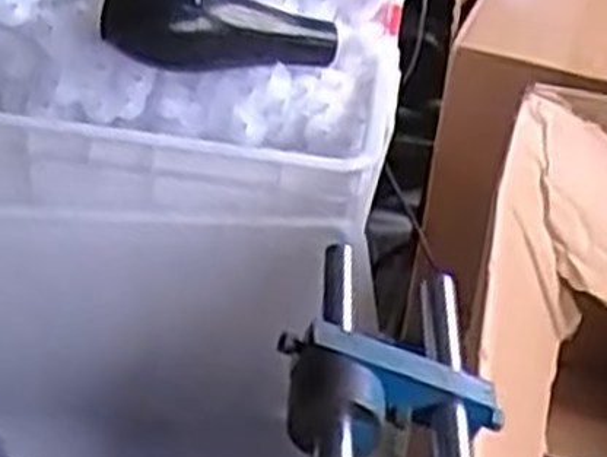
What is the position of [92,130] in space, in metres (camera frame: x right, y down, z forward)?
(-0.185, -0.086, 0.985)

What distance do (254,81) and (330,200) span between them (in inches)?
6.52

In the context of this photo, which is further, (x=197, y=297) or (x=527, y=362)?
(x=197, y=297)

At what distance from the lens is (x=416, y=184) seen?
179.6 cm

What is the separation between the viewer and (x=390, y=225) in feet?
5.757

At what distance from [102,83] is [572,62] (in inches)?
21.99

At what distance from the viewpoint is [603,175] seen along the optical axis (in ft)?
3.089

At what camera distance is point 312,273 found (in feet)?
3.120

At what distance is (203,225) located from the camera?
0.974m

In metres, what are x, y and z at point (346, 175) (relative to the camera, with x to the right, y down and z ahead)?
(0.036, -0.044, 0.964)

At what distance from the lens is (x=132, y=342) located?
1.000 meters

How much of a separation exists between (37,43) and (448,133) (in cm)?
61.8

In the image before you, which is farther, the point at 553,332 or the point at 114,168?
the point at 114,168

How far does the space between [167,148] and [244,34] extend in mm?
140

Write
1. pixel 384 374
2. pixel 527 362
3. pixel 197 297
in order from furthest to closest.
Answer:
pixel 197 297 → pixel 527 362 → pixel 384 374

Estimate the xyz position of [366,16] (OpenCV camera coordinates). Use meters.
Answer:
(0.064, -0.212, 1.141)

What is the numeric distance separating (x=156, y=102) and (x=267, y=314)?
0.243 m

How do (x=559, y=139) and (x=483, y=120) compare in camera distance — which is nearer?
(x=559, y=139)

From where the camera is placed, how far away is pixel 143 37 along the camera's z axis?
1.017 metres

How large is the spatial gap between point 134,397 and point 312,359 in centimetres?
56.5

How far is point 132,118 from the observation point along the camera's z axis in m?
1.065

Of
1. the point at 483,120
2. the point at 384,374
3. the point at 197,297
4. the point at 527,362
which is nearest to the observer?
the point at 384,374

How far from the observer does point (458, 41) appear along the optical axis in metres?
1.332
